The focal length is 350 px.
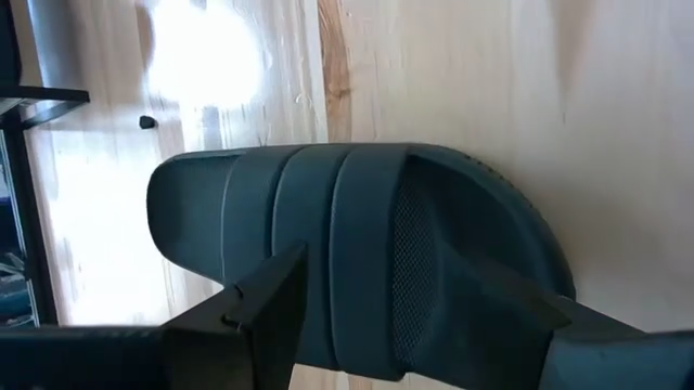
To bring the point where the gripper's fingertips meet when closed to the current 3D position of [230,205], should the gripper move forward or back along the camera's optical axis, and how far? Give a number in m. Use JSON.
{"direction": "forward", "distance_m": 0.032}

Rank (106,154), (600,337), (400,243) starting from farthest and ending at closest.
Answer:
(106,154), (400,243), (600,337)

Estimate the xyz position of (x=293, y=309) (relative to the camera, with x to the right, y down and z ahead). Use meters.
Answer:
(-0.014, 0.027, 0.085)

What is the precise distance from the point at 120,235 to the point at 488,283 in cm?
36.2

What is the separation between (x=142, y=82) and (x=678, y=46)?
0.32m

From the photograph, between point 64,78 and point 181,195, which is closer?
point 181,195

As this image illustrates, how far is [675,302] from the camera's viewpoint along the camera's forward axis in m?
0.12

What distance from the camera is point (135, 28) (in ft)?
0.89

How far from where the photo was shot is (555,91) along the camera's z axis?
12.9cm

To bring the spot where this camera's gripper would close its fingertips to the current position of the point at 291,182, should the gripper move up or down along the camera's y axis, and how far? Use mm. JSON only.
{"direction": "up", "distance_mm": 25}

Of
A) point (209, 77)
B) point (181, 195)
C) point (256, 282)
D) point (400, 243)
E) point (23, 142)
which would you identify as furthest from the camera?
point (23, 142)

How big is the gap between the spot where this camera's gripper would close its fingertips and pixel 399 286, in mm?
15

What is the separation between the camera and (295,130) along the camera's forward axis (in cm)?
19.9

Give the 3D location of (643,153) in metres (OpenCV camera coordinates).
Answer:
(0.100, -0.015, 0.118)

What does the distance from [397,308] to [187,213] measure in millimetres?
136

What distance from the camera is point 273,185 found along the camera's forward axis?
5.24 inches

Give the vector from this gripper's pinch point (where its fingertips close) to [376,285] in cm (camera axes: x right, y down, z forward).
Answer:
(-0.1, 1.0, 0.7)

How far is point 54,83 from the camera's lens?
0.37 m

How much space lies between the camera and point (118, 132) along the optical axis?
12.22 inches

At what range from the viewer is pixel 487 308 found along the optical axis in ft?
0.25

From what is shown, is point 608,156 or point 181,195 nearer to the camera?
point 608,156

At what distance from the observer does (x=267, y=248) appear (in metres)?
0.13

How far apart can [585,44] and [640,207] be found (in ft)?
0.20

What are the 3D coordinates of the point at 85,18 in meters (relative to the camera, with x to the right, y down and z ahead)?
(-0.240, -0.163, 0.315)

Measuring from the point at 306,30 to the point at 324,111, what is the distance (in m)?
0.04

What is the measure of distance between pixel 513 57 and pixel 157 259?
30.6cm

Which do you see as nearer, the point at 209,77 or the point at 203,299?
the point at 209,77
